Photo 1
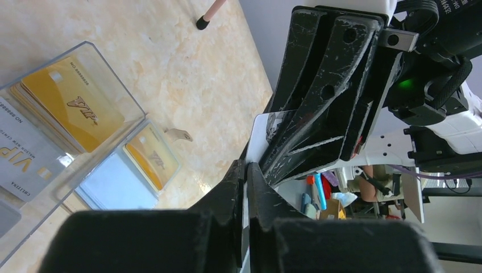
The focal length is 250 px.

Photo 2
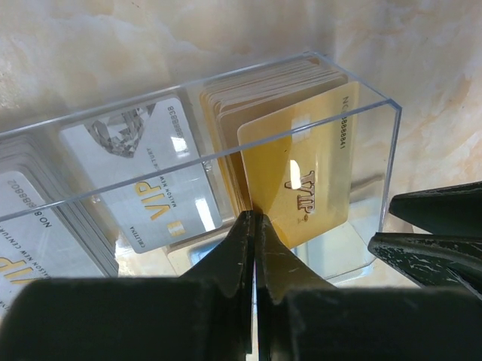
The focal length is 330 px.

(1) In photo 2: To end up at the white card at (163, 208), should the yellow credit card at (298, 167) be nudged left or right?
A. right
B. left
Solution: B. left
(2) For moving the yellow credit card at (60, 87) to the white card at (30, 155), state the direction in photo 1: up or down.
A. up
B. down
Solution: B. down
